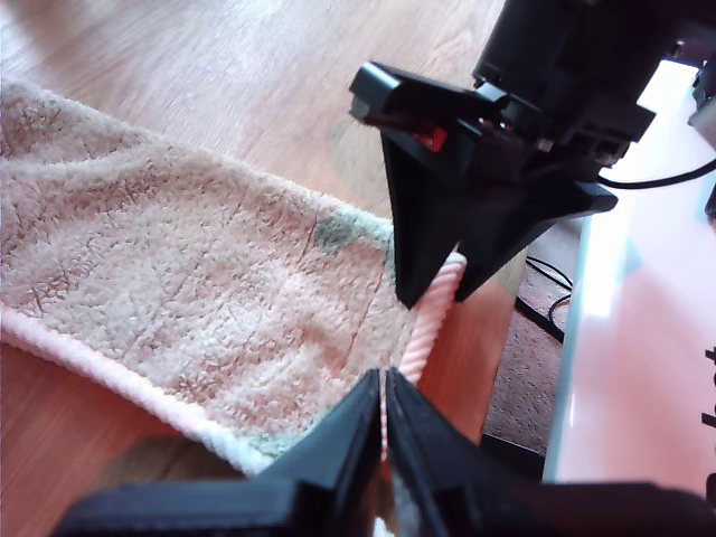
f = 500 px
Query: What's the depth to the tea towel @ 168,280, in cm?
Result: 24.1 centimetres.
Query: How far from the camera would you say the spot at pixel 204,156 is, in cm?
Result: 28.4 centimetres.
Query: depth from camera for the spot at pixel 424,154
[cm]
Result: 17.1 centimetres.
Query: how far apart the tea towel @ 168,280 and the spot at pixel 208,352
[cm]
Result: 4.6 centimetres.
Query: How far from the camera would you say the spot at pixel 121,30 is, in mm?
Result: 364 millimetres.
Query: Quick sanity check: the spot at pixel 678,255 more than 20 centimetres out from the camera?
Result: Yes.
